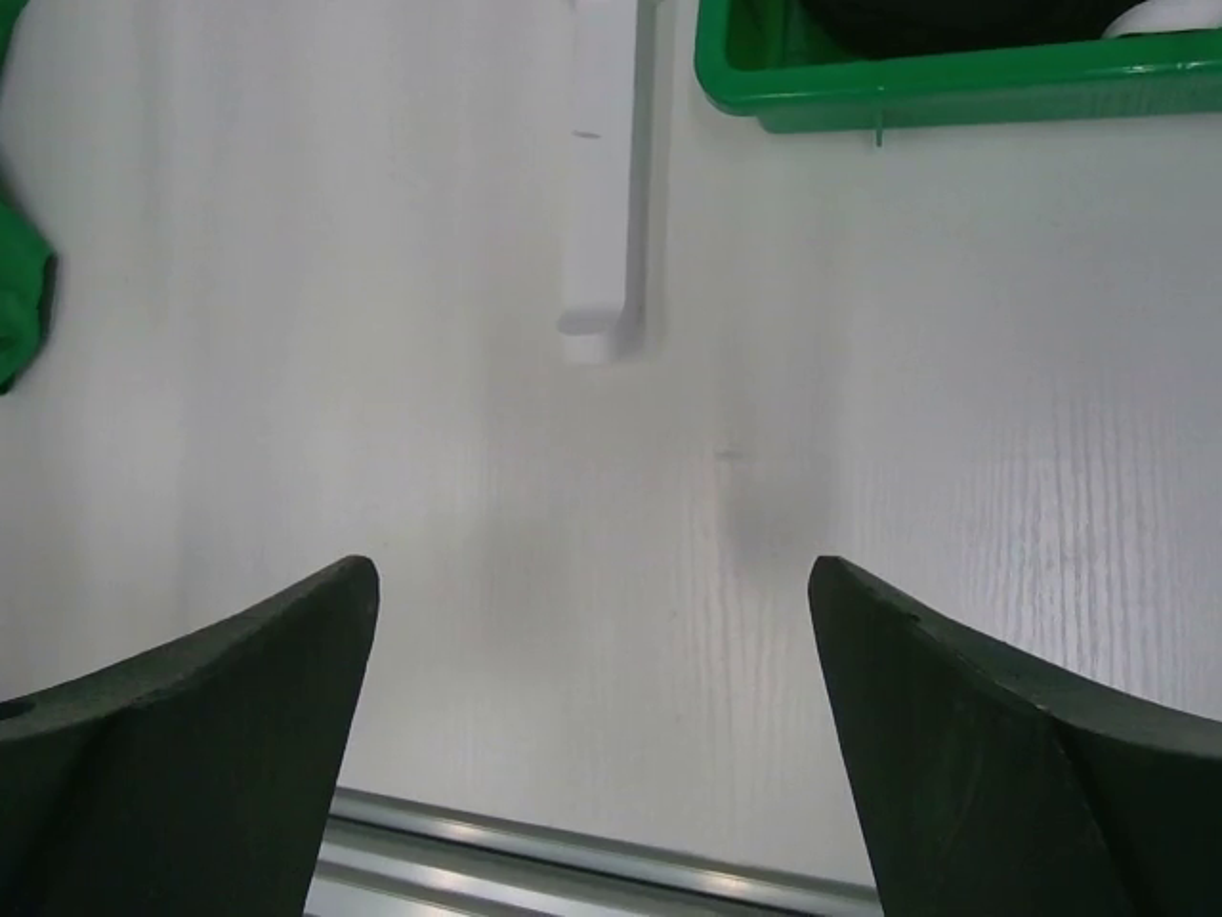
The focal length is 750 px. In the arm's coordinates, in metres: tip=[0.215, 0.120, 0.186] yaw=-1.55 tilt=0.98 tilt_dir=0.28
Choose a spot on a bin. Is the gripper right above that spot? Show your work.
Bin: at (955, 86)
Spot straight below the gripper: (745, 536)
Gap right in the image: about 0.078 m
Gap up in the image: about 0.144 m
Image right, in the arm's axes = (cos(yaw), sin(yaw)) = (cos(-1.55), sin(-1.55)) = (0.021, -1.000)
Image up, in the arm's axes = (-sin(yaw), cos(yaw)) = (1.000, 0.021)
Move = gap right * image right + gap up * image up = 0.078 * (0.021, -1.000) + 0.144 * (1.000, 0.021) = (0.146, -0.075) m
New position = tip + move = (0.215, 0.120) + (0.146, -0.075) = (0.361, 0.045) m
Distance to move = sqrt(0.146^2 + (-0.075)^2) = 0.164 m
Lined up (within 0.02 m)? 0.164 >= 0.02, so no
